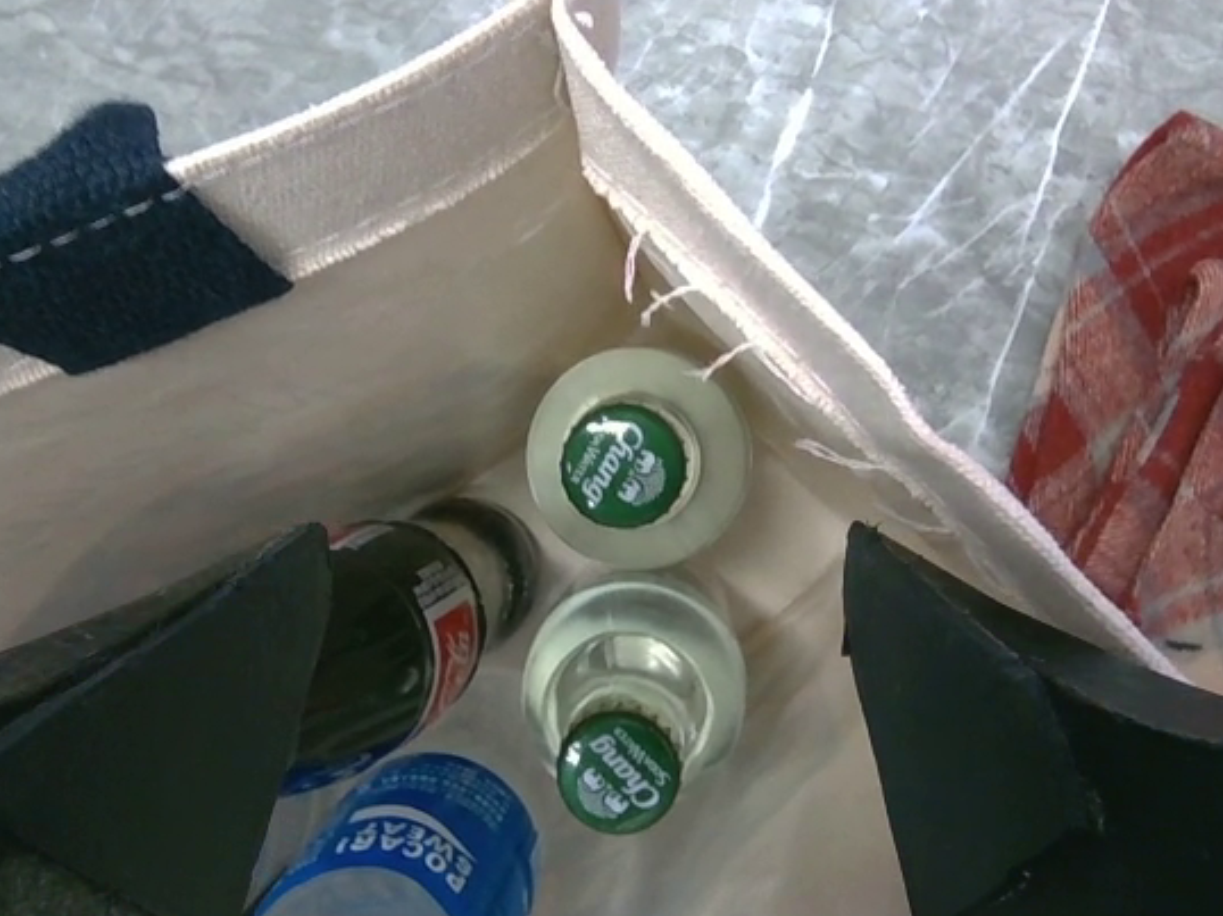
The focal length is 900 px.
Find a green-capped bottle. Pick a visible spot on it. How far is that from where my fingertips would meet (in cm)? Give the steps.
Where the fingertips would meet: at (580, 546), depth ~ 14.9 cm
Green-capped bottle: at (637, 453), depth ~ 19.0 cm
Forward = object depth - fingertip depth = 19.0 - 14.9 = 4.1 cm
Right of the fingertips ~ 1.1 cm
Down from the fingertips ~ -1.5 cm
Straight-line distance = sqrt(forward**2 + right**2 + down**2) = sqrt(4.1**2 + 1.1**2 + (-1.5)**2) = 4.5 cm
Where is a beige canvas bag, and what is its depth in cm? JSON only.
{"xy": [483, 219], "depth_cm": 14.4}
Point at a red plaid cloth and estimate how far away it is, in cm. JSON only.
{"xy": [1169, 451], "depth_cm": 31.4}
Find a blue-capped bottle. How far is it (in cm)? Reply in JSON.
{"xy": [410, 894], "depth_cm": 20.2}
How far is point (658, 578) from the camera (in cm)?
26.3
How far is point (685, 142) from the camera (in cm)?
35.6
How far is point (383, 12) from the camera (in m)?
0.37
